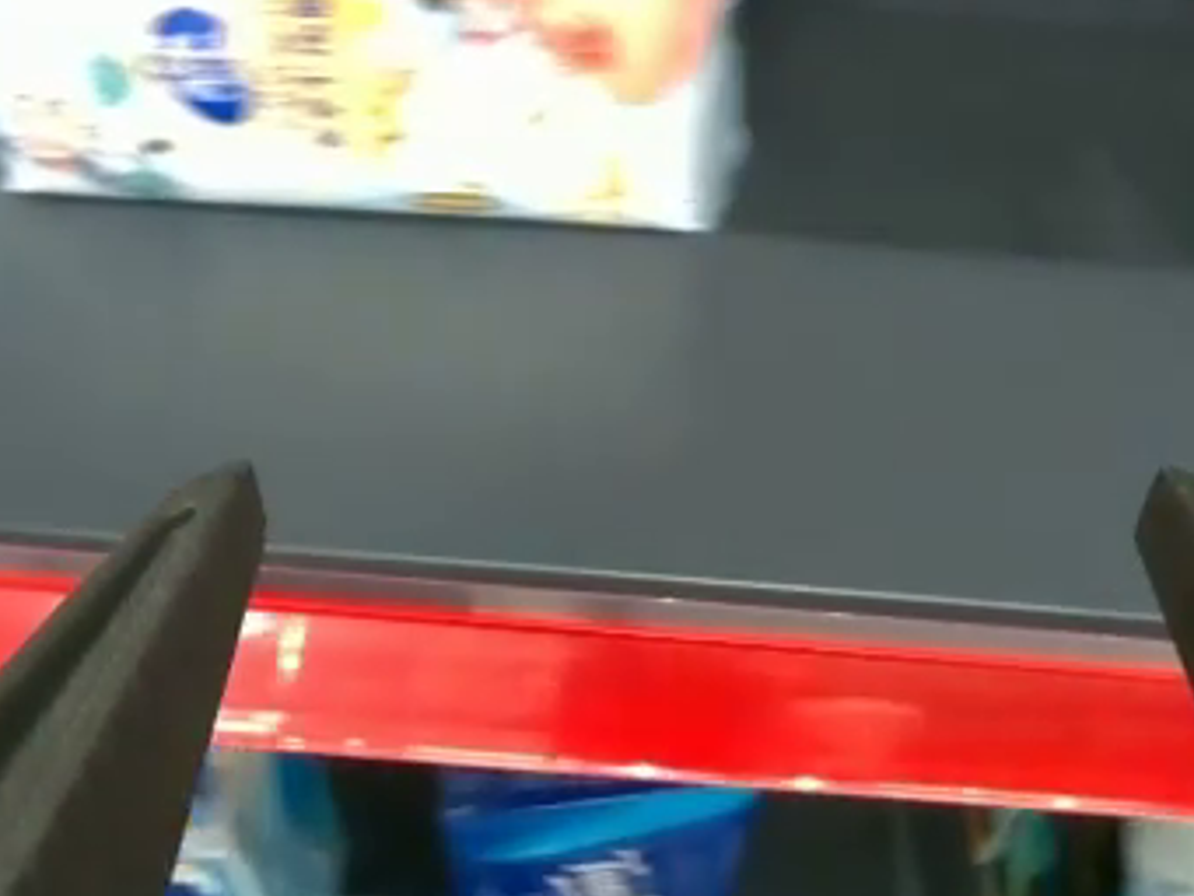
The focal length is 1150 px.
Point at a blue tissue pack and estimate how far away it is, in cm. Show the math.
Location: (586, 855)
Edges: (449, 857), (740, 857)
Apparent size = 740 - 449 = 291 px
Actual size: about 14.3 cm
Distance from the camera = focal length * actual size / apparent size = 1150 * 14.3 / 291 = 56.5 cm
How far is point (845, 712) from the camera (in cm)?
26.0
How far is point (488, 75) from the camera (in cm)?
30.2
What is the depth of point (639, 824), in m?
0.524
